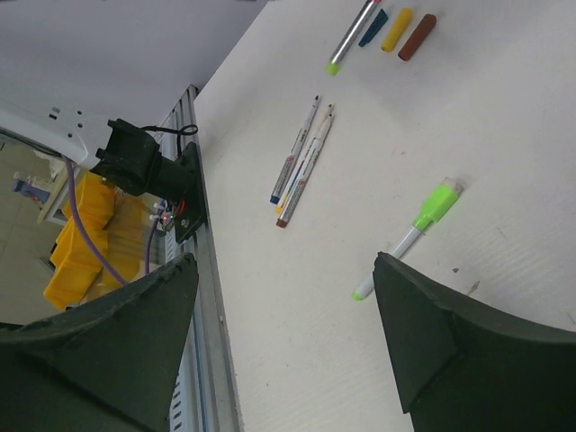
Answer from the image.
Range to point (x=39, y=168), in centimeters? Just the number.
252.4

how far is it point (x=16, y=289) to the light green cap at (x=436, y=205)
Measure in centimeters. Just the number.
290.6

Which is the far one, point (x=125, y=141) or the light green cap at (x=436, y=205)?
point (x=125, y=141)

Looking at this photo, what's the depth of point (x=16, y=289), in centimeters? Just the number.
234.4

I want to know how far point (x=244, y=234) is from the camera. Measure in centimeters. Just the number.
41.9

